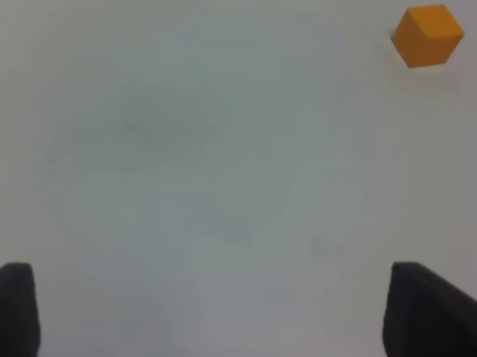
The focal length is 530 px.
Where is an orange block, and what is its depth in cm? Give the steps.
Pixel: (427, 35)
Edges: (407, 10), (445, 61)
Span in the image = sqrt((445 - 407)^2 + (61 - 10)^2) = 64 px
Actual span: about 6.1 cm
Distance = focal length * actual span / span in the image = 530 * 6.1 / 64 = 50.5 cm
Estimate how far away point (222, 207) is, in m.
0.395
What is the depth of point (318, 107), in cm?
46.0
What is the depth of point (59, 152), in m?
0.410
